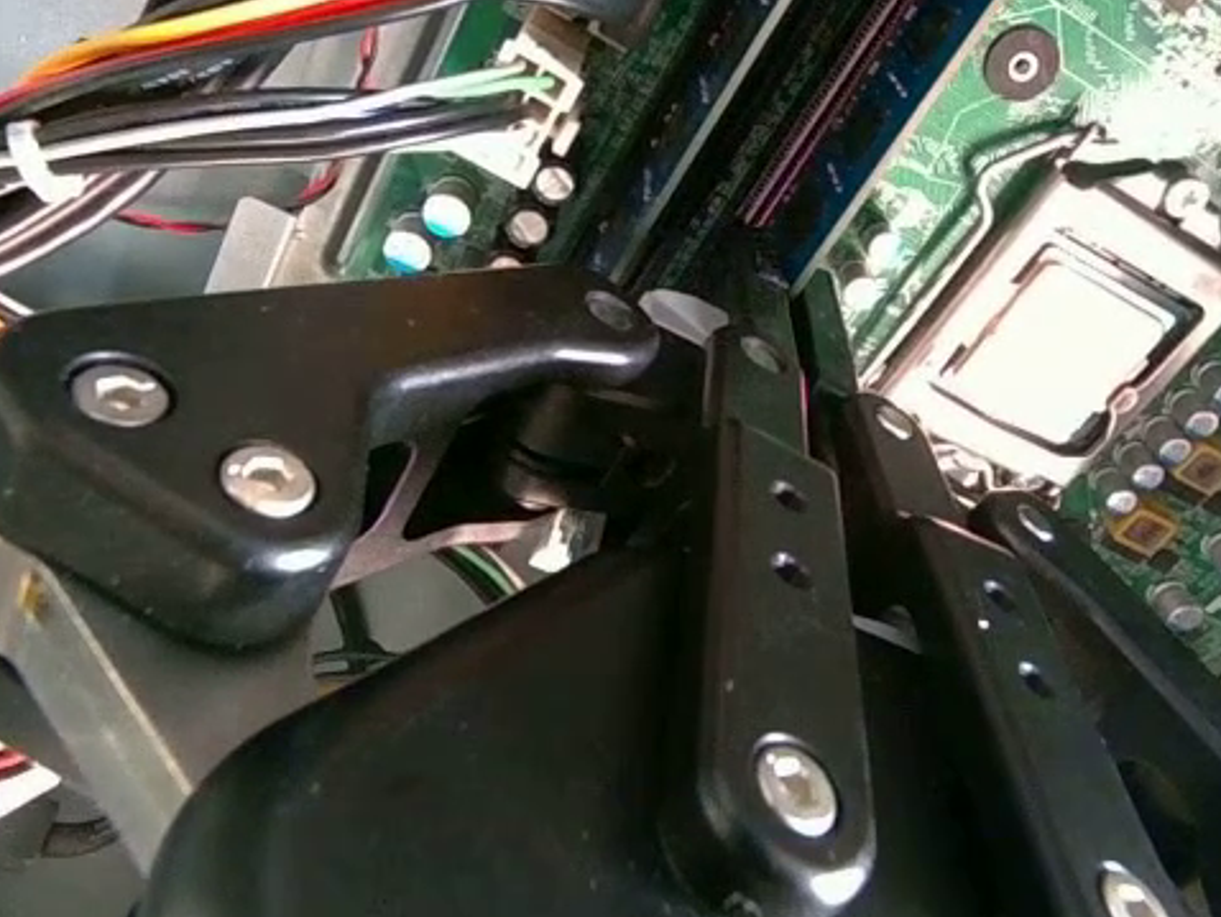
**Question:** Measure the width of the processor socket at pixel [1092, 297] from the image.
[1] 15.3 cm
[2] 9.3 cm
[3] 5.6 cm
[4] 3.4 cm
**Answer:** 3

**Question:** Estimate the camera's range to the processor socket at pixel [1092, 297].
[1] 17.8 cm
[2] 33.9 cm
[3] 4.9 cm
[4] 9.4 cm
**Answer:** 1

